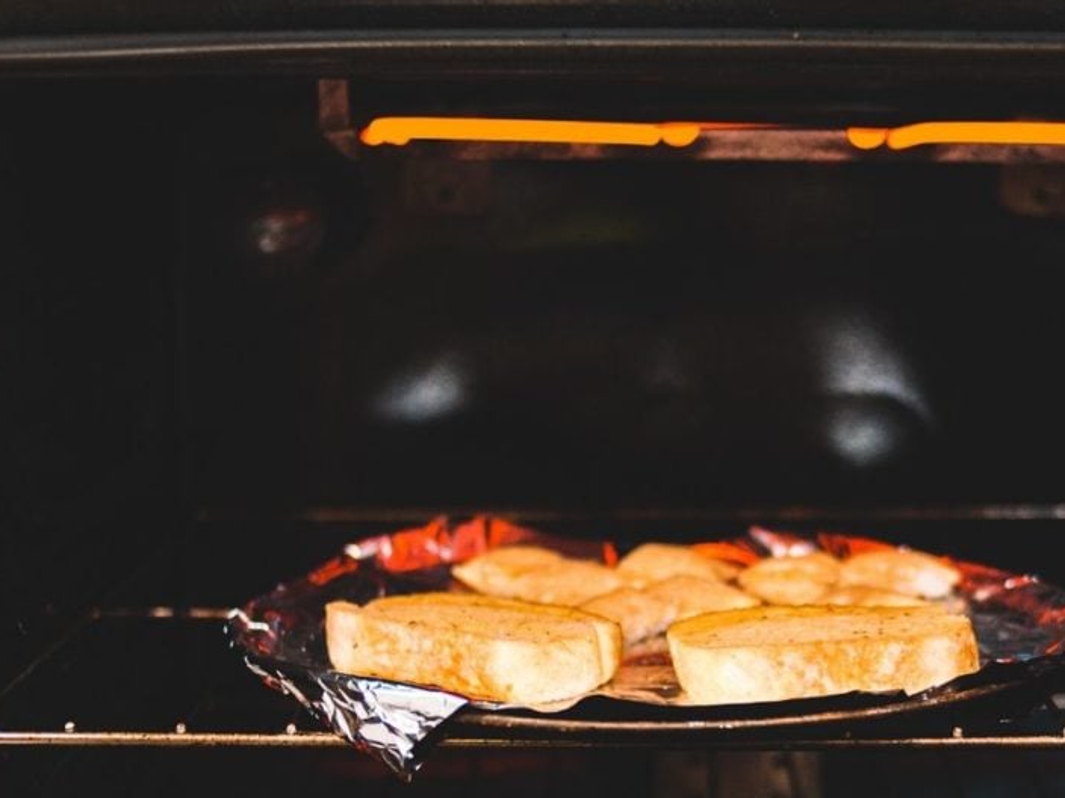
camera to the golden browned bread at pixel 819,653 distance pls
[cm] Answer in a sentence. Answer: I'd say 63.1 centimeters.
Can you estimate how long the golden browned bread at pixel 819,653 is, in cm? Answer in a sentence. Answer: I'd put the golden browned bread at pixel 819,653 at 9.9 centimeters.
How far is the aluminum foil at pixel 642,677 from where the picture was taken, in cm? Answer in a sentence. Answer: It's about 66.8 centimeters away.
Calculate the distance from the aluminum foil at pixel 642,677 to the golden browned bread at pixel 819,653. [cm] Tell me briefly. Answer: Somewhere around 7.0 centimeters.
